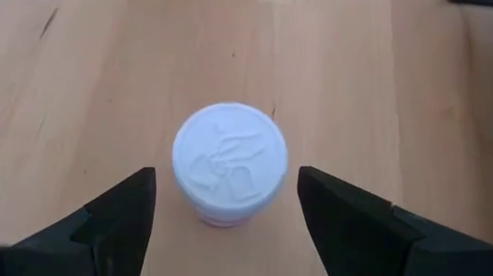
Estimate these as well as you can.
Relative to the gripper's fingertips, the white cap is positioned 2 mm to the left, 13 mm up and 9 mm back.
